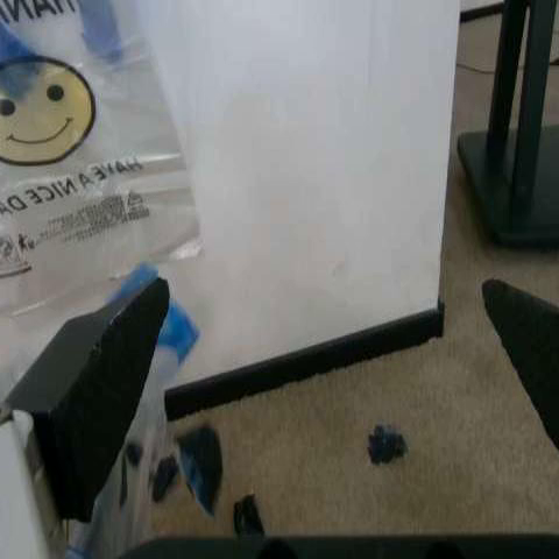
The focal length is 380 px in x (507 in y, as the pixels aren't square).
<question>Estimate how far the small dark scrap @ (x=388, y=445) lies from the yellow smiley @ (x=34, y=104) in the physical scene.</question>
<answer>57.1 cm</answer>
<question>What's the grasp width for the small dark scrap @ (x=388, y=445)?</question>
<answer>5.5 cm</answer>
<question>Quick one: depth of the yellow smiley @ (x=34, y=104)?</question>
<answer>42.1 cm</answer>
